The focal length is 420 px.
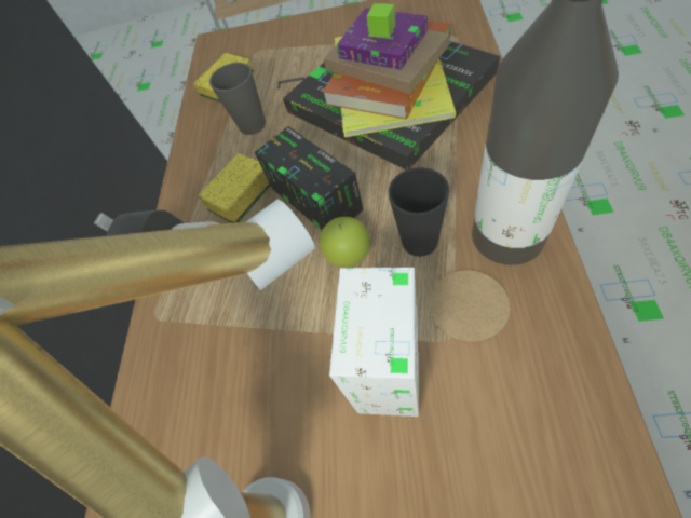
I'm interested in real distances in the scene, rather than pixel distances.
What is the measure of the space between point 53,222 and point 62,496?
48.4cm

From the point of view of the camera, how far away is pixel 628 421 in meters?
0.404

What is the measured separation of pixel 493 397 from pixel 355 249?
0.721 feet

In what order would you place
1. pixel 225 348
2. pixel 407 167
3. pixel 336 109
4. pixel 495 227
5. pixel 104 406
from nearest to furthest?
pixel 104 406
pixel 495 227
pixel 225 348
pixel 407 167
pixel 336 109

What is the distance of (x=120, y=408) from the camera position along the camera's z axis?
19.62 inches

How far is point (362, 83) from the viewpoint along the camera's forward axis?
24.48 inches

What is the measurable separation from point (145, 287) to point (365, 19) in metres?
0.549

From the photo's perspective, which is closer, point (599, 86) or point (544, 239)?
point (599, 86)

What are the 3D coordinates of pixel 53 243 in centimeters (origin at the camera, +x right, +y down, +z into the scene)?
(-15.5, -0.8, 22.3)

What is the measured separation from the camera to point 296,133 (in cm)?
57.2

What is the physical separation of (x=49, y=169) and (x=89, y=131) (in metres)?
0.163

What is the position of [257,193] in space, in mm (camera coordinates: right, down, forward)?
(-130, -96, 619)

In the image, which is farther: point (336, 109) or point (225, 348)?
point (336, 109)

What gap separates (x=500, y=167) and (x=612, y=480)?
0.303 metres

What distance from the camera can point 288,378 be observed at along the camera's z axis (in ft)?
1.583

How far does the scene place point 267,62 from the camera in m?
0.802

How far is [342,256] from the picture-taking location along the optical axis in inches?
19.79

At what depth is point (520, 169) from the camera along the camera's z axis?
37.2cm

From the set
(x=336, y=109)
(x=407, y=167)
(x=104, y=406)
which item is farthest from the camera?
(x=336, y=109)

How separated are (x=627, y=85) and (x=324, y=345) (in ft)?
6.081

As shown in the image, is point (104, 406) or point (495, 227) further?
point (495, 227)

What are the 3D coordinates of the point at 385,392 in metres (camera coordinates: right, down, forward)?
(0.034, 0.112, 0.353)

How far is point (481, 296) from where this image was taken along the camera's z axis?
0.489 m
